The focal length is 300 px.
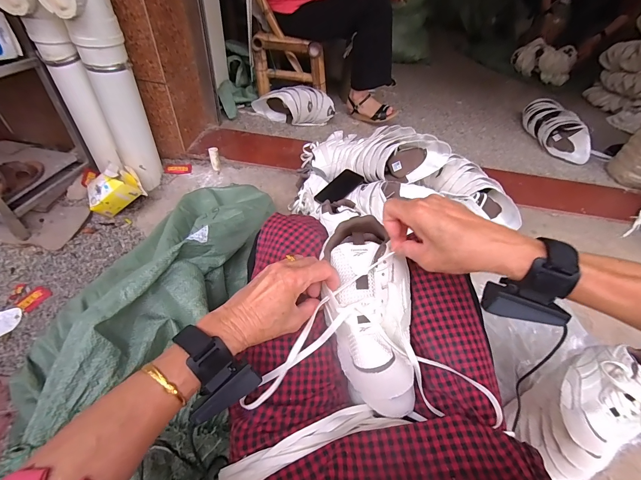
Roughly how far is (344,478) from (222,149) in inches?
43.63

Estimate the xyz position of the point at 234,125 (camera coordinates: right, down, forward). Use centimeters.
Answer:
(-35.6, -47.5, 126.3)

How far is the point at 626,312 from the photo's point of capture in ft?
0.790

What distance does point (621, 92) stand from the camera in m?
1.577

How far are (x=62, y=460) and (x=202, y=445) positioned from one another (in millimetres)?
293

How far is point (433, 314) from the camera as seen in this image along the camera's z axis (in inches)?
15.79

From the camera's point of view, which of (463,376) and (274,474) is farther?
(463,376)

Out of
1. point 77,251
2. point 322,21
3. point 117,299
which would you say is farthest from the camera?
point 322,21

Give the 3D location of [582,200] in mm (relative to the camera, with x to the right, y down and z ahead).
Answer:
(935, -140, 1085)

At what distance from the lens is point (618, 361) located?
0.555 m

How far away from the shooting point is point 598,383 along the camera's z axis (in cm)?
55.7

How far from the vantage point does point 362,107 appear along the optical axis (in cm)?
131.5

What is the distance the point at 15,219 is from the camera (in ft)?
2.818

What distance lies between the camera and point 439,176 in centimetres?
98.6

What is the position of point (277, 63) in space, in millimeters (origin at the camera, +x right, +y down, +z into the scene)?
(-218, -896, 1544)

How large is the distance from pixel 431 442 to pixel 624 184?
146.9 cm

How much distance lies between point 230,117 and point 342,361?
47.08 inches

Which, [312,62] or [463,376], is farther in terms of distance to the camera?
[312,62]

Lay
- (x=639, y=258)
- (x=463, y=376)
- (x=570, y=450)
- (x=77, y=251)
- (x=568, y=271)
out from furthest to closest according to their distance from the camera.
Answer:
(x=639, y=258) > (x=77, y=251) > (x=570, y=450) > (x=463, y=376) > (x=568, y=271)

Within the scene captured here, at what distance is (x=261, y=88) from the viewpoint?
1.324 metres

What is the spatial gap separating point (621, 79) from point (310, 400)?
2220mm

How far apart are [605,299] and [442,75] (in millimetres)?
1942

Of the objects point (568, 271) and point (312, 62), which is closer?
point (568, 271)
